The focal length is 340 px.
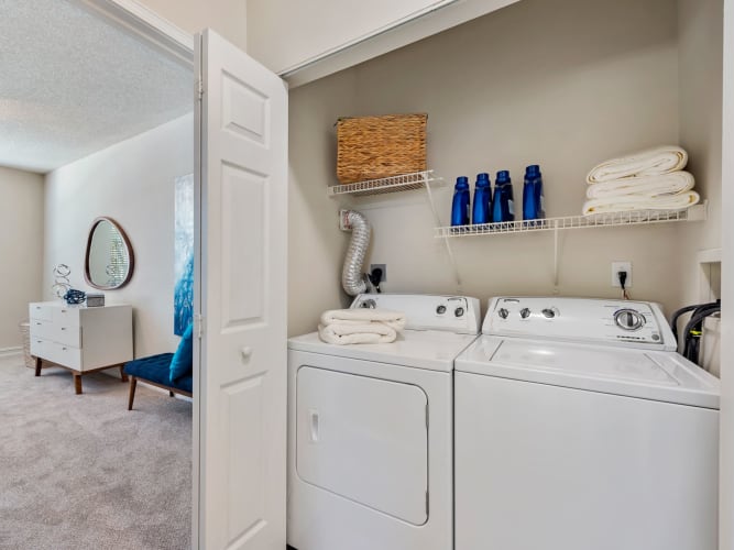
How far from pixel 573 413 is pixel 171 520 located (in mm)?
1850

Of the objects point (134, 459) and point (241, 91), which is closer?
point (241, 91)

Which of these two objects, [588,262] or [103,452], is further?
[103,452]

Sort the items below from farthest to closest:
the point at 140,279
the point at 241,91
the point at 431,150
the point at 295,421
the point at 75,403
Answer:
1. the point at 140,279
2. the point at 75,403
3. the point at 431,150
4. the point at 295,421
5. the point at 241,91

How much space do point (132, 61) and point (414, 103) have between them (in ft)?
6.61

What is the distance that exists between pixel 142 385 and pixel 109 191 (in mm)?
2240

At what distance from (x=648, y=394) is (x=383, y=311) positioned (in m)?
0.90

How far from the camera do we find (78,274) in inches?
171

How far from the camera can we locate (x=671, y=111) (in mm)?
1438

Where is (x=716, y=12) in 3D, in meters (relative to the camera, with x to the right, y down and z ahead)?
(1.08, -0.81, 1.08)

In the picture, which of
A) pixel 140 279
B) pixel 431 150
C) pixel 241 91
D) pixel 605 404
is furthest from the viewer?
pixel 140 279

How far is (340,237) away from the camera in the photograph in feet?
6.44

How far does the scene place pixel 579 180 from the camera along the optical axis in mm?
1619

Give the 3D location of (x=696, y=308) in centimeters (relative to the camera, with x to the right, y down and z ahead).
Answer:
(108, 11, 115)

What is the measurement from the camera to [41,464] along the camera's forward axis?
6.74 feet

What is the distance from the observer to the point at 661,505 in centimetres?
89

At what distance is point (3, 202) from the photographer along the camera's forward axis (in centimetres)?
462

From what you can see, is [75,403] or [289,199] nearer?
[289,199]

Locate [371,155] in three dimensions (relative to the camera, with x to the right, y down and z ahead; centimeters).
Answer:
(2, -58, 167)

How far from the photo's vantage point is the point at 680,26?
139 centimetres

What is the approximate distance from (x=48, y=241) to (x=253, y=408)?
558cm

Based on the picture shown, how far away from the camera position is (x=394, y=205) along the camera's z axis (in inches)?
80.0

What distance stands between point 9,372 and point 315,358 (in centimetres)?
473
